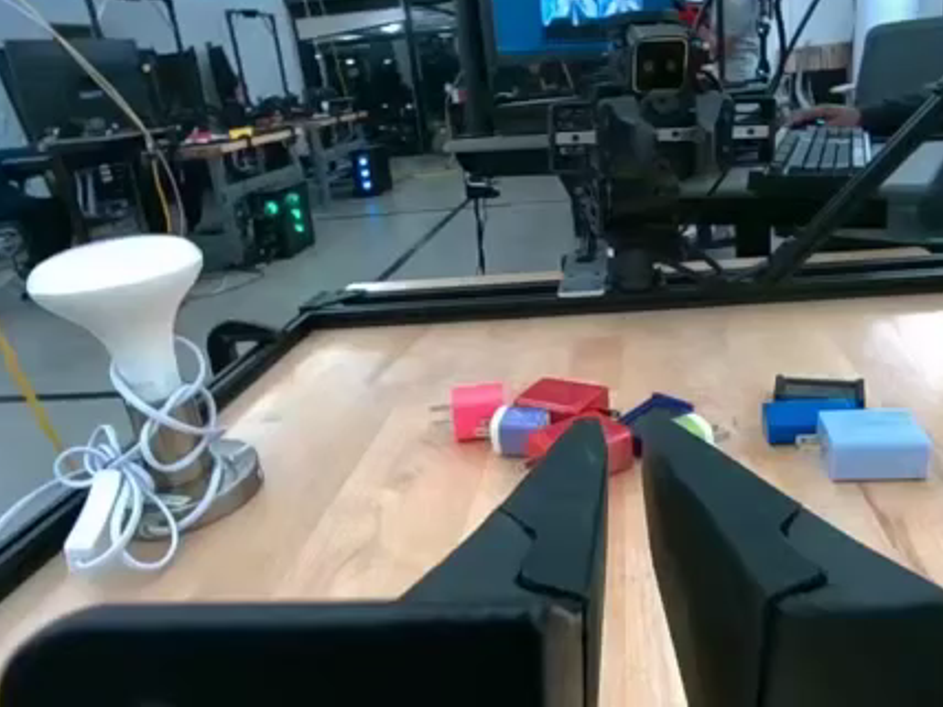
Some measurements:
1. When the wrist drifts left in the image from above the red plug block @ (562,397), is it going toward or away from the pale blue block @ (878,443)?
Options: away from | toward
away from
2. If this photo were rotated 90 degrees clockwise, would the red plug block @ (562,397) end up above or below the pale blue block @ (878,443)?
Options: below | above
above
